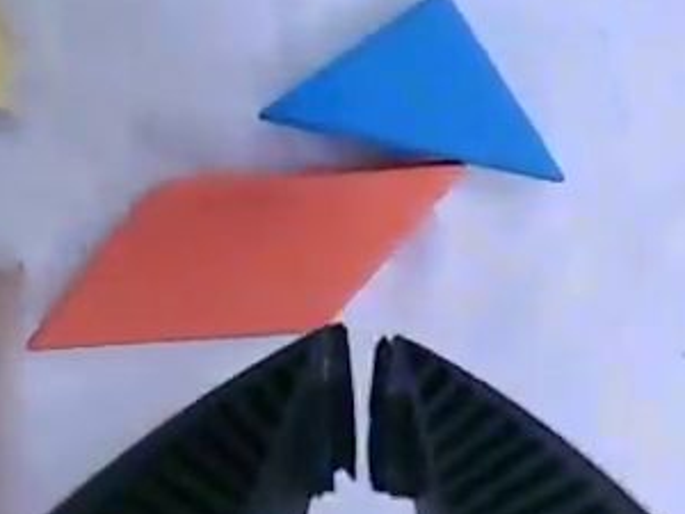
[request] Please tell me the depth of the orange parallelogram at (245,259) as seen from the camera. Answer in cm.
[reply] Roughly 16.5 centimetres from the viewpoint.
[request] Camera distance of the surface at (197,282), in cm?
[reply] The surface at (197,282) sits about 16.7 centimetres away.
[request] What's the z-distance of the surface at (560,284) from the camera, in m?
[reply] It's 0.166 metres away.
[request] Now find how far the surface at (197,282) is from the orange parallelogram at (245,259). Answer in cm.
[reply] About 0.9 centimetres, straight-line.
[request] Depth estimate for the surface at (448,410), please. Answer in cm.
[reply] 11.7 centimetres.
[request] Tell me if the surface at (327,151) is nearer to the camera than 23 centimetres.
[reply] Yes.
